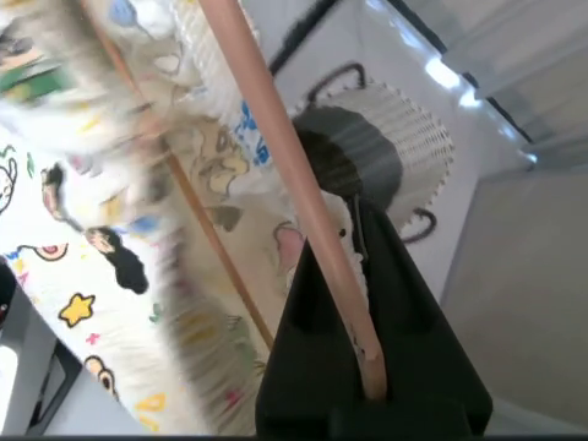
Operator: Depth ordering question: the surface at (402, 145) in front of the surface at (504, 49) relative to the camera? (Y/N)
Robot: Y
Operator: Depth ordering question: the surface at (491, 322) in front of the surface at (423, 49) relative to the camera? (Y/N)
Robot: Y
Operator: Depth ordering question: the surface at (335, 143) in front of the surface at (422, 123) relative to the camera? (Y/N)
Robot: N
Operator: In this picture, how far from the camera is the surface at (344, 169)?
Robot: ~1150mm
